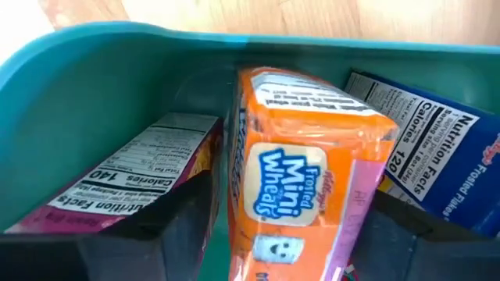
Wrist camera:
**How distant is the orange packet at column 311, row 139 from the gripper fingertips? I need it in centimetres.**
About 5.1 centimetres from the orange packet at column 311, row 139.

